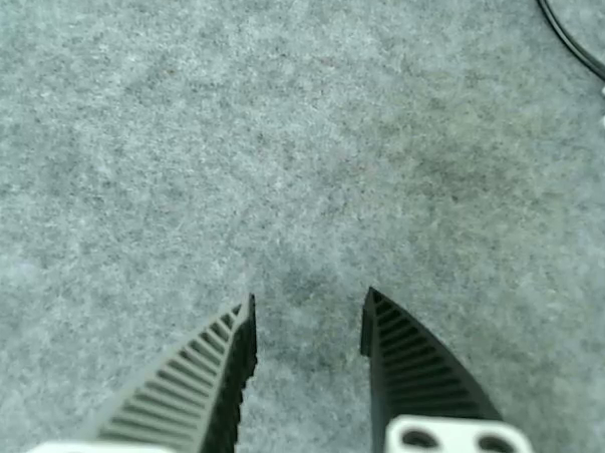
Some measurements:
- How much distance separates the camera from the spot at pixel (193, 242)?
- About 15.4 centimetres.
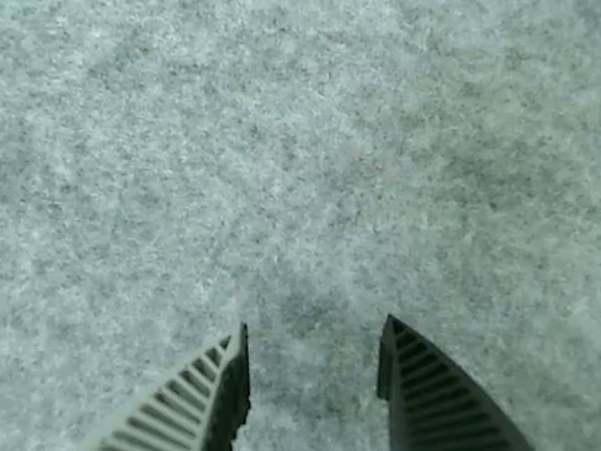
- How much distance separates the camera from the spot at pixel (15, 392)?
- About 14.6 centimetres.
